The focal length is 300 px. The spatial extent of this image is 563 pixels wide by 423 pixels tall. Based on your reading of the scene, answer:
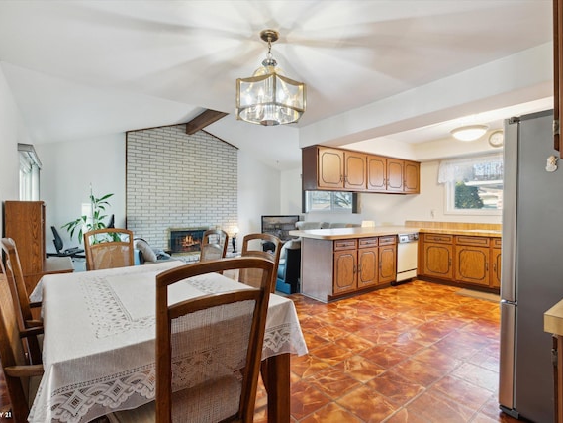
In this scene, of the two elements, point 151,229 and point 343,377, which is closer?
point 343,377

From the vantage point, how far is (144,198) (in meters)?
6.61

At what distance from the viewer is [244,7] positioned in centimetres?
166

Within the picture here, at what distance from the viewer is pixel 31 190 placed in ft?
16.9

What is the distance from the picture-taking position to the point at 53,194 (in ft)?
18.8

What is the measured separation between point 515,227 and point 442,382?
3.77 ft

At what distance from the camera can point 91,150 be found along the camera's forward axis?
610 cm

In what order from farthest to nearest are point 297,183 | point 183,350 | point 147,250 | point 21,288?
point 297,183 > point 147,250 > point 21,288 > point 183,350

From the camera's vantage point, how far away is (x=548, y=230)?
1557mm

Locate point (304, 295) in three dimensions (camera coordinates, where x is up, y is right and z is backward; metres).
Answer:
(-1.15, 0.32, -4.11)

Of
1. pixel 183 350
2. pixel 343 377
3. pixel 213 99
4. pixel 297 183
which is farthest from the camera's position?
pixel 297 183

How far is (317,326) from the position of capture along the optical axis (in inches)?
118

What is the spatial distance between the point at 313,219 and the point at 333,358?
540 cm

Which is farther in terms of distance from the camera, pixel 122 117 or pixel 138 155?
pixel 138 155

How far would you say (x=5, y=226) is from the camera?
275cm

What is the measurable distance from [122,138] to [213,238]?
2913mm

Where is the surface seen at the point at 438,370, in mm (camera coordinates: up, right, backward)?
(-1164, 1152, -2165)

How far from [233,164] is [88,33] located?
19.7ft

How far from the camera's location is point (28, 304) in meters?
1.67

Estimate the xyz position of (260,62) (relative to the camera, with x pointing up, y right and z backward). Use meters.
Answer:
(1.13, -0.16, -2.30)

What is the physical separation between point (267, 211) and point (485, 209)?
5.34m

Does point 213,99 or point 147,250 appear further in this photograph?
point 147,250

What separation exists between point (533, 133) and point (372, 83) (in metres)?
1.31
